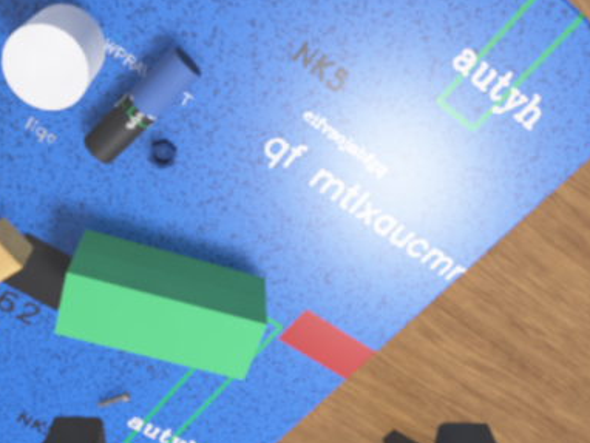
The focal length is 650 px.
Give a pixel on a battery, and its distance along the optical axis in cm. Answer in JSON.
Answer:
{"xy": [142, 105], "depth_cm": 30.4}

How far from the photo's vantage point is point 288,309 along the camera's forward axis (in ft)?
1.273

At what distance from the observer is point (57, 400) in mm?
413

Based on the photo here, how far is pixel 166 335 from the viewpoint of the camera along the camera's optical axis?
1.107ft

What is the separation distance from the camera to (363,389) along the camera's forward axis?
5.213 feet

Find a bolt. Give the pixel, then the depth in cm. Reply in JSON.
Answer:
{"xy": [124, 397], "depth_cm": 40.7}

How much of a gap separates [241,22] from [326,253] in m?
0.134

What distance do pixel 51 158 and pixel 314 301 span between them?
16.8 cm

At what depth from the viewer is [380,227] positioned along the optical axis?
1.197ft

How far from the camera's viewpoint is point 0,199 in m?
0.342

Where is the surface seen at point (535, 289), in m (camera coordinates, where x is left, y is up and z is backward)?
(-0.521, -0.150, -1.472)

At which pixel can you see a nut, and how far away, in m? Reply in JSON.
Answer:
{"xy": [159, 161], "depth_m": 0.334}

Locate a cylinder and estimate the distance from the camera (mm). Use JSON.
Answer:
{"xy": [54, 56], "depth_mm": 269}

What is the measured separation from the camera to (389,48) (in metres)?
0.319

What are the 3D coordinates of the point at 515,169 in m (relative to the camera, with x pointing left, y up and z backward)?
(-0.113, 0.027, -0.353)

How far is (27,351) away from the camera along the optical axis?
1.286ft

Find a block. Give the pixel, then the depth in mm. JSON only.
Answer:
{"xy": [162, 306], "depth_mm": 328}
